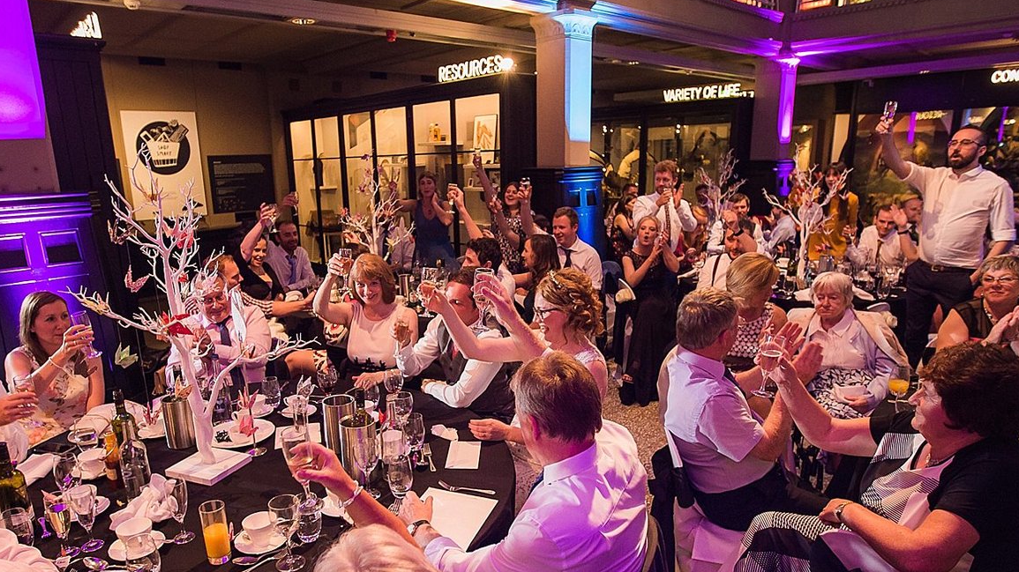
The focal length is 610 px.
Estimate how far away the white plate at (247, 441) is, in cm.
268.4
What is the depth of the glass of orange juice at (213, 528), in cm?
181.5
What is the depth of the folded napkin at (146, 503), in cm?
204.3
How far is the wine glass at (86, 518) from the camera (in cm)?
189.7
